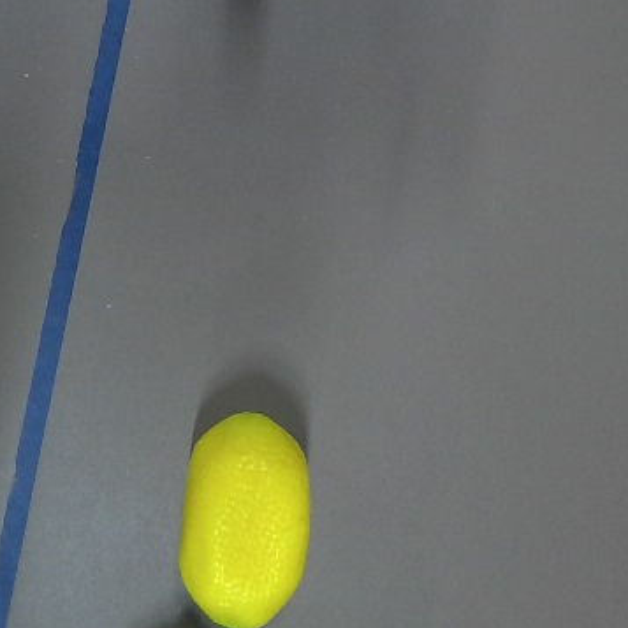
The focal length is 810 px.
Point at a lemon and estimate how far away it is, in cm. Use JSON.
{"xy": [243, 540], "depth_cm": 31.9}
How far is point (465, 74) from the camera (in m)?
0.372
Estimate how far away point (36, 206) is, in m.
0.362
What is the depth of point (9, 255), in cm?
36.1
